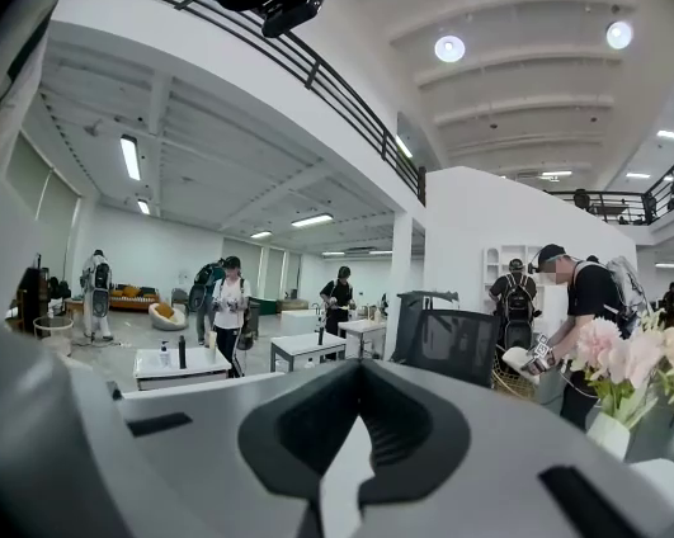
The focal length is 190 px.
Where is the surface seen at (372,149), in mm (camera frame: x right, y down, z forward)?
(466, -1682, 2380)

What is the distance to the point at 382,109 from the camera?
3.053m

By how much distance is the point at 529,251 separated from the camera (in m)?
2.232

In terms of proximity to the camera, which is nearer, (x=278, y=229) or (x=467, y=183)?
(x=467, y=183)

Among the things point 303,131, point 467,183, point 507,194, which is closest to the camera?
point 303,131

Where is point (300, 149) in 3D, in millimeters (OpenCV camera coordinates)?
(-492, -1507, 2186)

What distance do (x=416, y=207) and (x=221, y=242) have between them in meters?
6.302

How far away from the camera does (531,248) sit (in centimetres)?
222.2

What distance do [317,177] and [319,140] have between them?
79.4 centimetres

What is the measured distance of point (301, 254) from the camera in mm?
7583

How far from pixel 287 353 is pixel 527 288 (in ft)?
9.131

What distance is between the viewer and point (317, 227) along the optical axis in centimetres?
541.0

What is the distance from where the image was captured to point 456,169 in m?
3.316

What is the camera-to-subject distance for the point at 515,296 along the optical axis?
1732 millimetres

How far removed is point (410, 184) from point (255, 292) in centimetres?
639.4

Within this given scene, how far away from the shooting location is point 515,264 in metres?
1.884

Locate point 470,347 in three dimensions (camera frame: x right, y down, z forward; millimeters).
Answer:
(719, 436, 860)

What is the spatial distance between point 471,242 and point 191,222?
7.754m

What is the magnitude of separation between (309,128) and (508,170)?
8290mm

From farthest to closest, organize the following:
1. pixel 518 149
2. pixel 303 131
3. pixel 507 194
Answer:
pixel 518 149
pixel 507 194
pixel 303 131

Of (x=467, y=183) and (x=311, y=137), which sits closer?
(x=311, y=137)

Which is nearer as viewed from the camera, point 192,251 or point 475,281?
point 475,281

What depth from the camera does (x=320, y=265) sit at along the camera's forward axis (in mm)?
7854
